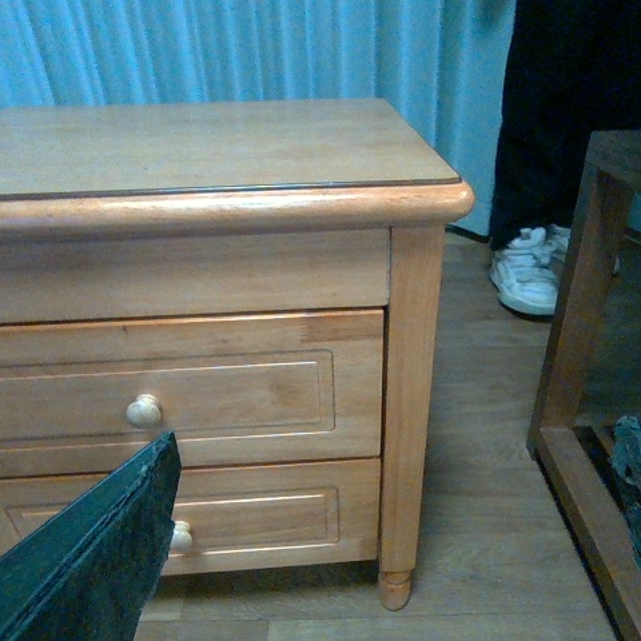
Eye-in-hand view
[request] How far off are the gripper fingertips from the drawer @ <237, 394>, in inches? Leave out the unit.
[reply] 13
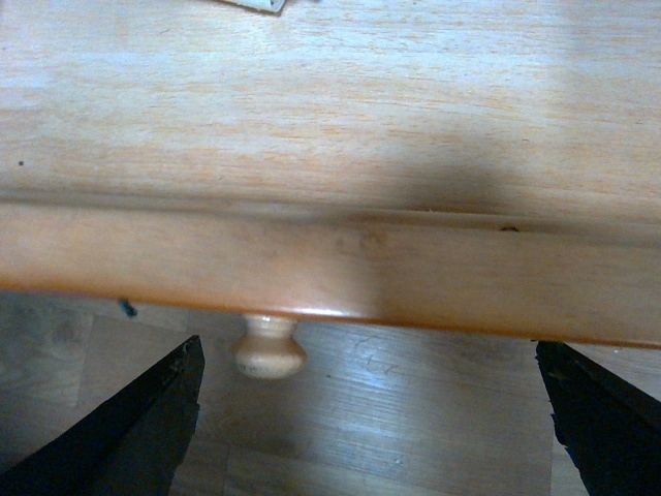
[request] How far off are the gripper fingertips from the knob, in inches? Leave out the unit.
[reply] 1
